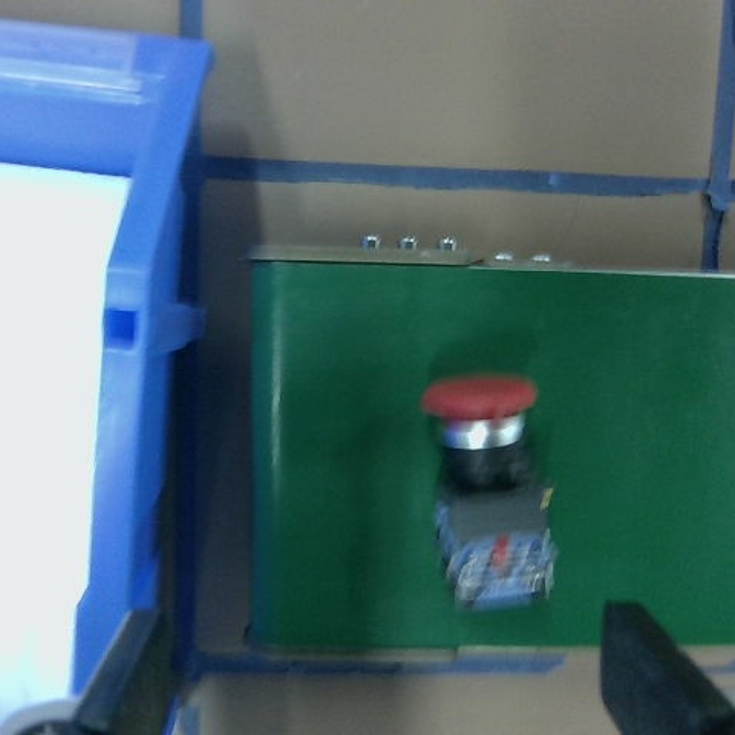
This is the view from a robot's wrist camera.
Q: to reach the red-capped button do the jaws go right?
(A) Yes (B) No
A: (A) Yes
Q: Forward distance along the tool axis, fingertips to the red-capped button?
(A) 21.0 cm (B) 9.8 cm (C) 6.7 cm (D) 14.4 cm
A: (B) 9.8 cm
